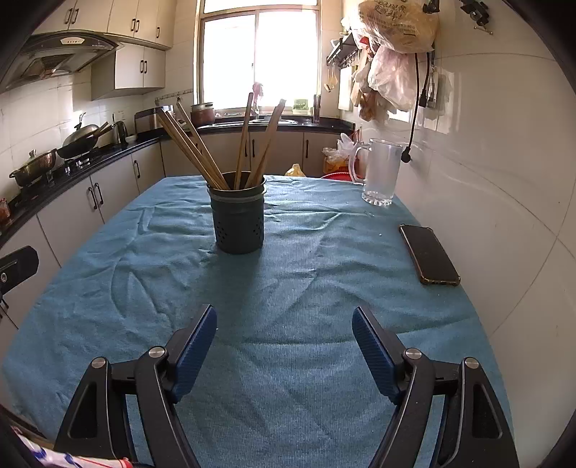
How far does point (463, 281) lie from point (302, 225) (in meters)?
0.40

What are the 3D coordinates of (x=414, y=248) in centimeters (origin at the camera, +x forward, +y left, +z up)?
(33.3, -22.4, 0.1)

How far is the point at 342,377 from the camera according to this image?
0.17 metres

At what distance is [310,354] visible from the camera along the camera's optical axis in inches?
7.78

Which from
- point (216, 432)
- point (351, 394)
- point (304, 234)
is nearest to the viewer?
point (216, 432)

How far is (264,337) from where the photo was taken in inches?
8.35

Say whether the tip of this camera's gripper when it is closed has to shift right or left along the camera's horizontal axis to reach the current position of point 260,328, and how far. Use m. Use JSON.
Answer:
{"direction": "left", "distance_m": 0.026}

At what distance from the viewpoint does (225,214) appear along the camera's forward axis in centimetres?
28.1

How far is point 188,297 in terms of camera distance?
248 millimetres

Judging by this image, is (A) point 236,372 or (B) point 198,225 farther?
(B) point 198,225

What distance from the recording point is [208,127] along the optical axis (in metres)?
1.38

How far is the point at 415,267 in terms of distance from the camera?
0.998ft

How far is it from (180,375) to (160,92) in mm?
2470

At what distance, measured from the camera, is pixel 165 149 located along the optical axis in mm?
1401

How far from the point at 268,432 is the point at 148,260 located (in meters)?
0.29

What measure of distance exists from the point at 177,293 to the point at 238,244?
110 mm

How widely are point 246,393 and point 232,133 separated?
1.54m

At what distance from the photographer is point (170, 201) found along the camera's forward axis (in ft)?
1.54

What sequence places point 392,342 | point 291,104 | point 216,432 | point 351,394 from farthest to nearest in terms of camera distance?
point 291,104 > point 351,394 > point 216,432 > point 392,342

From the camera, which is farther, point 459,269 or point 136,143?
point 136,143

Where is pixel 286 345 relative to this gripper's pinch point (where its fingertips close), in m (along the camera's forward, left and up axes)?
(0.077, -0.001, -0.059)

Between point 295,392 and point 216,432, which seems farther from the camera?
point 295,392

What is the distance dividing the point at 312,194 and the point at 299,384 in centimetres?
42.1

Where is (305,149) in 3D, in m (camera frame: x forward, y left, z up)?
(1.398, -0.147, 0.678)

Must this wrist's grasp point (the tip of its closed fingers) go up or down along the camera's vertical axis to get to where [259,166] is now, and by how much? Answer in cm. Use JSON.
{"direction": "up", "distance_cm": 15.3}

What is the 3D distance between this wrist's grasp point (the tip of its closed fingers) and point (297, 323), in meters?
0.11

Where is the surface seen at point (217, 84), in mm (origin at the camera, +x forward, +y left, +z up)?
(1623, 641, 1584)
